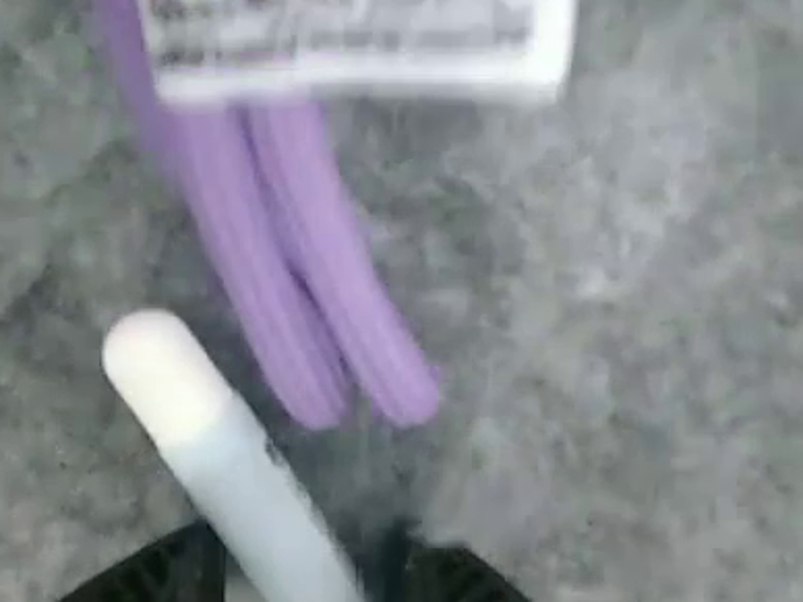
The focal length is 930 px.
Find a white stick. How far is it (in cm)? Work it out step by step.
Pixel: (230, 464)
Edge pixels: (248, 580), (330, 531)
Apparent span = √((330 - 248)² + (580 - 531)²) = 96 px
Actual span ≈ 1.3 cm
Depth = focal length · actual span / apparent span = 930 · 1.3 / 96 = 12.6 cm
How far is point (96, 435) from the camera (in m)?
0.121
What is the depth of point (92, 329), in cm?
11.6
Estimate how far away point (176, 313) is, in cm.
11.7
